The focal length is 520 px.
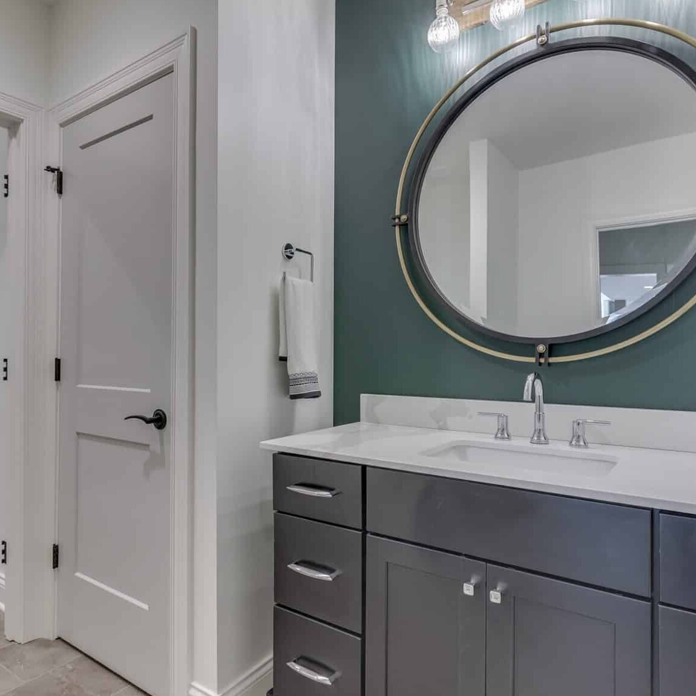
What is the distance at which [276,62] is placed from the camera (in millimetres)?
1795

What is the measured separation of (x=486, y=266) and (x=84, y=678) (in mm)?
1991

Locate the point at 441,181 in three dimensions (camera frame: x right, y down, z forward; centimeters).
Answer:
(32, -57, 182)

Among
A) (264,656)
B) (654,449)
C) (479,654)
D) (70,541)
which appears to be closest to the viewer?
(479,654)

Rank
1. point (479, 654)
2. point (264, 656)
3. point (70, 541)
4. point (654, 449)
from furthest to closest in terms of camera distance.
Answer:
point (70, 541), point (264, 656), point (654, 449), point (479, 654)

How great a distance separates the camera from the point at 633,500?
97cm

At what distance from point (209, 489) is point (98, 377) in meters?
0.71

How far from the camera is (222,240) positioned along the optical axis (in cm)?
155

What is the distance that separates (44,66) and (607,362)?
2.37 metres

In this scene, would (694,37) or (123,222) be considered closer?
(694,37)

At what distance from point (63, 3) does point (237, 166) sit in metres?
1.21

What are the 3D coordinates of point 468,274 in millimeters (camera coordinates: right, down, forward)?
(398, -244, 1749)

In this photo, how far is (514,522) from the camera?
3.60 ft

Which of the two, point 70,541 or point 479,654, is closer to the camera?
point 479,654

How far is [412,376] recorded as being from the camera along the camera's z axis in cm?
186

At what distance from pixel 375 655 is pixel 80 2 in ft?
8.12

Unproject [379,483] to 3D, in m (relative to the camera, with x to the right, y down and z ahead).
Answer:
(0.08, 0.34, 1.29)

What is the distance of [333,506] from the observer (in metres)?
1.36

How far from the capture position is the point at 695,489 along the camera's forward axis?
1010 millimetres

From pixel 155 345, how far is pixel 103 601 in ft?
3.21

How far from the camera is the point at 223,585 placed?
153 centimetres

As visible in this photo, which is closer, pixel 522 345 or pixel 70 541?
pixel 522 345

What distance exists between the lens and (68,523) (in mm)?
1992
